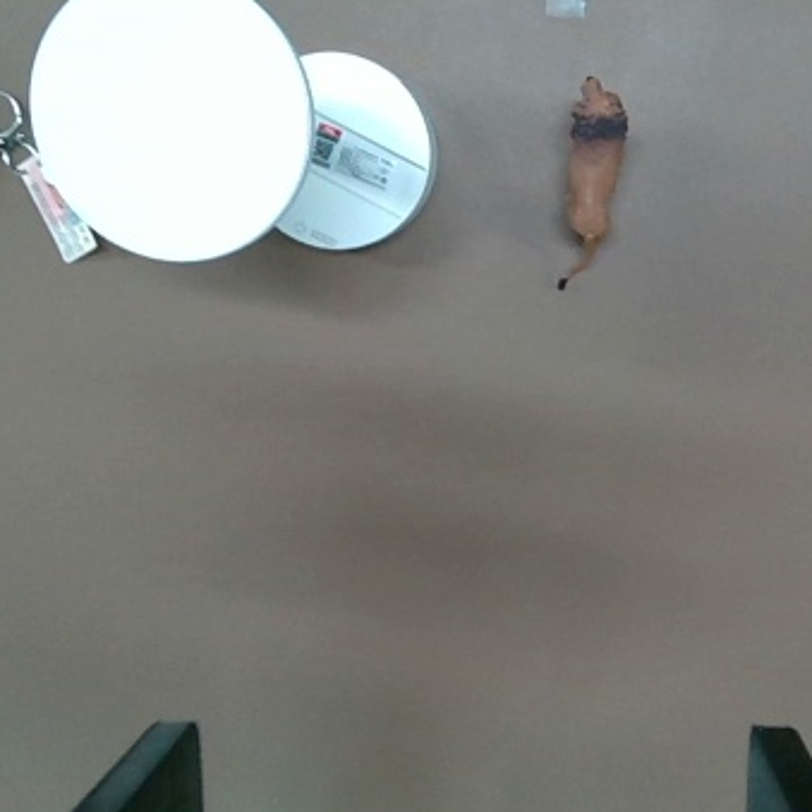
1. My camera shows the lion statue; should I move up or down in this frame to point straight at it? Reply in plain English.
The gripper should go up.
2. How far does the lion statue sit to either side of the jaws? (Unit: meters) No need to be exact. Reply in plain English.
0.04 m to the right, roughly.
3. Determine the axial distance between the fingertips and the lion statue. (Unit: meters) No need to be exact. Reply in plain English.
Around 0.40 m forward.
